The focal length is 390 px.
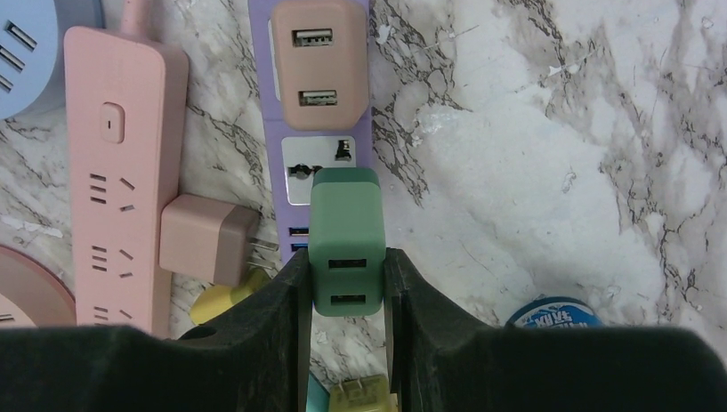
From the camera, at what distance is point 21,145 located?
21.3cm

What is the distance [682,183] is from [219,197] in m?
0.261

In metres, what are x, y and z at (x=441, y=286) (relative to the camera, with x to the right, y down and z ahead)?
(0.049, 0.051, 0.242)

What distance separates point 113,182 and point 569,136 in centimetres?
23.3

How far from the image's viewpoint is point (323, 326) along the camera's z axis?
259 mm

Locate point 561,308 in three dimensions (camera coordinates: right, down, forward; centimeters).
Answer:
(12.1, 6.3, 23.2)

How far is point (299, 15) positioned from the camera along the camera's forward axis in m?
0.114

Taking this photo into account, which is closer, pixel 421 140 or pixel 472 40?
pixel 472 40

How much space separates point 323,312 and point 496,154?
0.129m

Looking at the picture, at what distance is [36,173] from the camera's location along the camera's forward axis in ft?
0.720

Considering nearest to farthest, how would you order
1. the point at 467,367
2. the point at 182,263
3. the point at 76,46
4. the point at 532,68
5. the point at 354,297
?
1. the point at 467,367
2. the point at 354,297
3. the point at 76,46
4. the point at 532,68
5. the point at 182,263

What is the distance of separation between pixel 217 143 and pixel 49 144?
3.70 inches

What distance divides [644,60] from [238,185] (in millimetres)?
220

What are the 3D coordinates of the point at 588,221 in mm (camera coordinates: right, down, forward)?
(131, 9, 221)

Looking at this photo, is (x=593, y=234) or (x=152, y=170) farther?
(x=593, y=234)

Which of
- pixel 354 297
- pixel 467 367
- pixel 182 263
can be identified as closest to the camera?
pixel 467 367

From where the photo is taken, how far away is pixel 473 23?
18.1cm

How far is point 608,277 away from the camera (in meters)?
0.236

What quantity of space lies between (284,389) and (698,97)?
0.778 ft

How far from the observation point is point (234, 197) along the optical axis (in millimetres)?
222

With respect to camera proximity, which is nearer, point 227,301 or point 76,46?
point 76,46

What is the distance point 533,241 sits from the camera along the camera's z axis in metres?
0.227

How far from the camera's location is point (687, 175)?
20.8 centimetres
